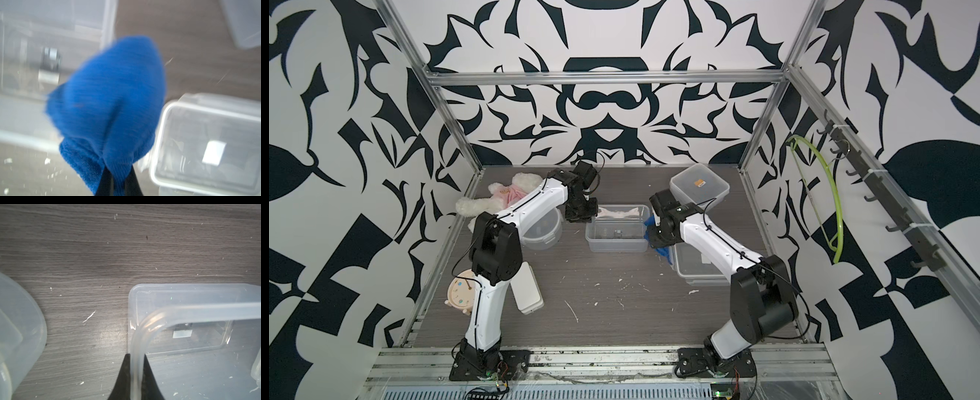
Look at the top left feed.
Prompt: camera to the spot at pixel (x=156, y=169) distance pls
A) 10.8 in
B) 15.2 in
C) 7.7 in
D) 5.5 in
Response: C) 7.7 in

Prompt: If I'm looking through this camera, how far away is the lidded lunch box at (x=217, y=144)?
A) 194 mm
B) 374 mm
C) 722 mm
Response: A) 194 mm

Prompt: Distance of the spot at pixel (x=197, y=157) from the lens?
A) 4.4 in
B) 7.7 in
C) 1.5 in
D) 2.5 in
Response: B) 7.7 in

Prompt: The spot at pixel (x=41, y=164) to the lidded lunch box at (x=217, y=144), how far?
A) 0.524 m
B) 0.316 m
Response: B) 0.316 m

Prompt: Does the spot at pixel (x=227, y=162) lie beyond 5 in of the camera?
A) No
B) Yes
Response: B) Yes

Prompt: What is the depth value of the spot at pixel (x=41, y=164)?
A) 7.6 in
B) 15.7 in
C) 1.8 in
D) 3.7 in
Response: A) 7.6 in

